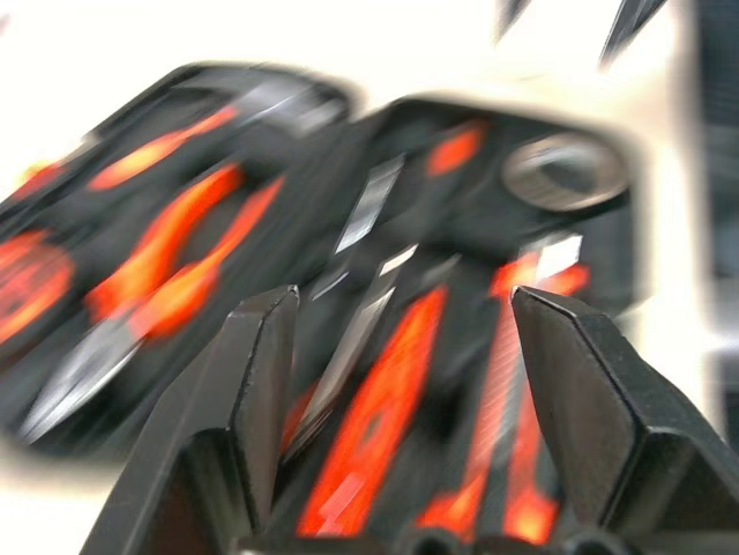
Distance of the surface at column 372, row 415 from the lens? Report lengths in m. 0.17m
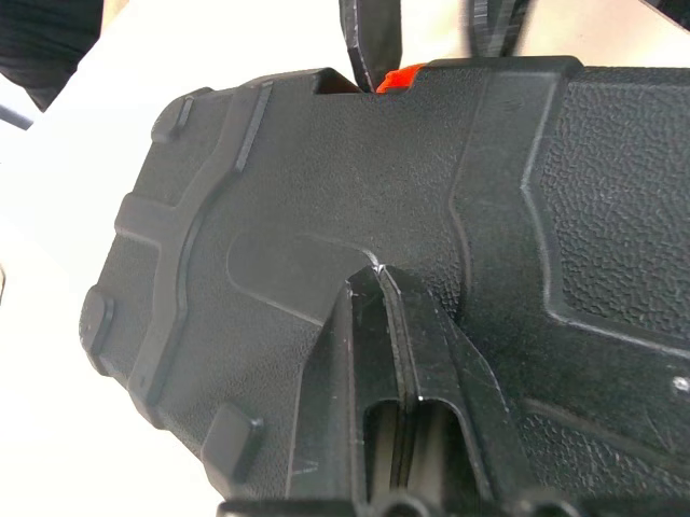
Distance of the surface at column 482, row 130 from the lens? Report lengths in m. 0.10m
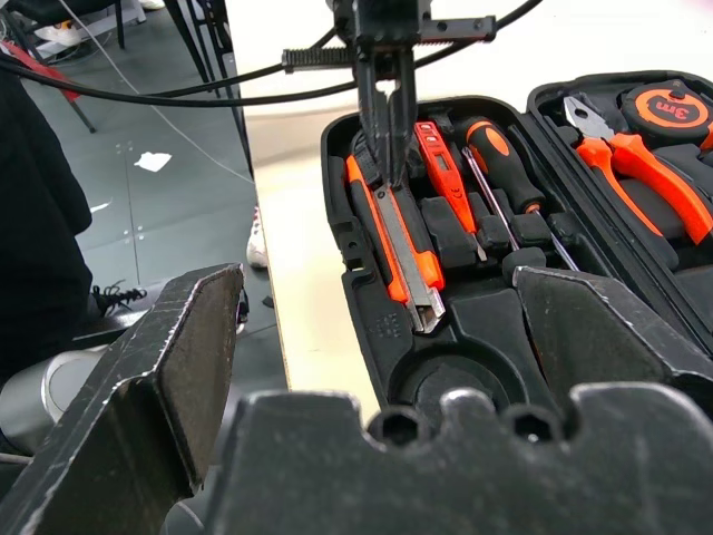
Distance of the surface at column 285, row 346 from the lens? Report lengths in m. 0.24m
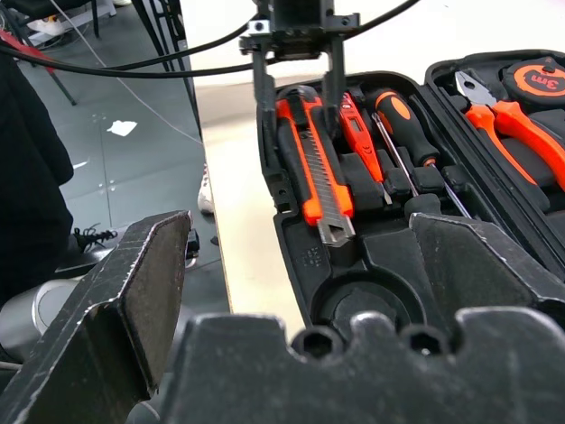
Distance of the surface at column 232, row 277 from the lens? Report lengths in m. 0.23m
